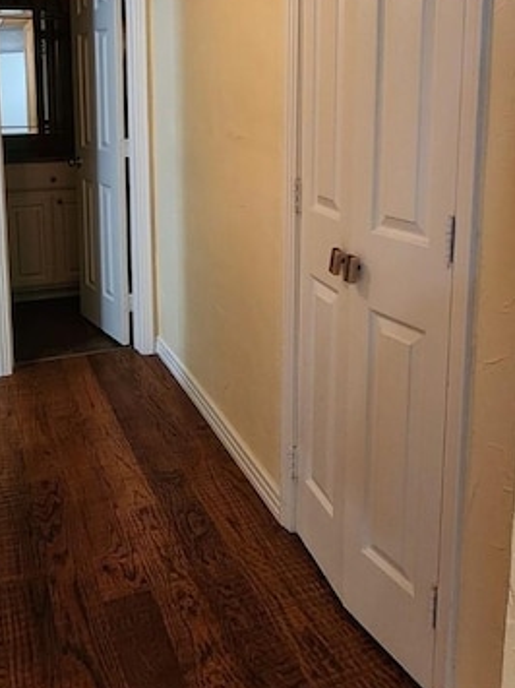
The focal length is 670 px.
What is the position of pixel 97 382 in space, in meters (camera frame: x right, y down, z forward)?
(-0.76, 0.15, 3.19)

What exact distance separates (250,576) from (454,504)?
78 cm

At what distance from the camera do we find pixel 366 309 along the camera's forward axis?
5.36 feet

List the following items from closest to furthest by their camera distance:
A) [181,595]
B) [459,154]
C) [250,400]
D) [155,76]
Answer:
[459,154], [181,595], [250,400], [155,76]

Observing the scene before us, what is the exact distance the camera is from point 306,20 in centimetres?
168

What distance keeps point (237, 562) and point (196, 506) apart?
11.5 inches

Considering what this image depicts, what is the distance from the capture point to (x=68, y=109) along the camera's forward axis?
3987mm

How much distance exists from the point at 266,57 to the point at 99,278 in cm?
211

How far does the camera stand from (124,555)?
6.90 feet

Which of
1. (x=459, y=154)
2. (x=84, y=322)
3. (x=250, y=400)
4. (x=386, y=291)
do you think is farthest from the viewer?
(x=84, y=322)

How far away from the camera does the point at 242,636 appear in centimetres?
185

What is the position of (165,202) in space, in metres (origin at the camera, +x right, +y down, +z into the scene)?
(-0.45, -0.70, 3.13)

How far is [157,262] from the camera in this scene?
336 centimetres

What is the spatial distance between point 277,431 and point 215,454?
0.49 metres

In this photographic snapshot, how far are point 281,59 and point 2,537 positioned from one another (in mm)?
1665

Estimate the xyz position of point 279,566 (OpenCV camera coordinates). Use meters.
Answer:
(0.05, 0.60, 2.09)

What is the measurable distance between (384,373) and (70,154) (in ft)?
10.2

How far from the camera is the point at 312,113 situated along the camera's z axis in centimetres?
173

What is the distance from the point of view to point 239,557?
2125mm

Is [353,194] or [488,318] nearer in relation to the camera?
[488,318]

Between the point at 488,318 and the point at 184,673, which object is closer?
the point at 488,318

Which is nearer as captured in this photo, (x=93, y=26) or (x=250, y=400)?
(x=250, y=400)

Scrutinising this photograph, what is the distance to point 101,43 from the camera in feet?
10.3
